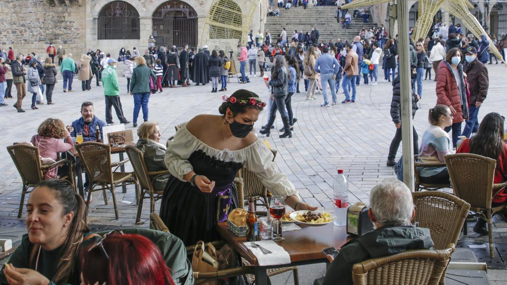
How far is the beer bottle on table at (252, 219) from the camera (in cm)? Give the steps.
Endpoints: (251, 197), (253, 241)
Physical size: about 25.9 cm
Apparent size = sqrt((253 - 251)^2 + (241 - 197)^2) = 44 px
Focal length: about 530 px
Depth = focal length * physical size / apparent size = 530 * 25.9 / 44 = 312.0 cm
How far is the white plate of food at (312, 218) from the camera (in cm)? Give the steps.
Endpoints: (289, 217), (335, 218)
Physical size: about 29.4 cm
Apparent size = sqrt((335 - 289)^2 + (218 - 217)^2) = 46 px
Depth = focal length * physical size / apparent size = 530 * 29.4 / 46 = 338.7 cm
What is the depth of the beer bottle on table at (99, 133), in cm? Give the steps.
Endpoints: (98, 124), (98, 142)
Physical size: about 22.7 cm
Apparent size = 142 - 124 = 18 px
Depth = focal length * physical size / apparent size = 530 * 22.7 / 18 = 668.4 cm
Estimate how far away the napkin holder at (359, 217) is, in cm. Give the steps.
Endpoints: (359, 202), (359, 235)
Physical size: about 19.5 cm
Apparent size = 235 - 202 = 33 px
Depth = focal length * physical size / apparent size = 530 * 19.5 / 33 = 313.2 cm
